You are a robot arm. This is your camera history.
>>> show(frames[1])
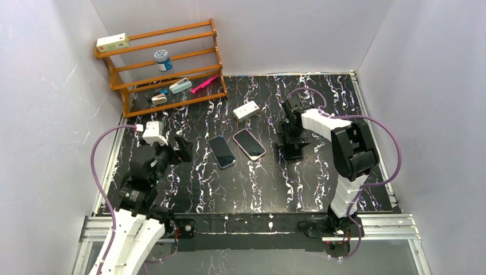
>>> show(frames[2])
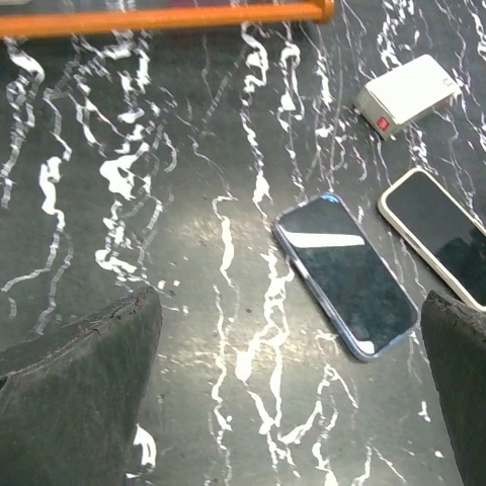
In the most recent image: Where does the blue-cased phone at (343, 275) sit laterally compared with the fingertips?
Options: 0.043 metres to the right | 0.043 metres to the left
0.043 metres to the right
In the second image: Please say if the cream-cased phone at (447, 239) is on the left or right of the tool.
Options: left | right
right
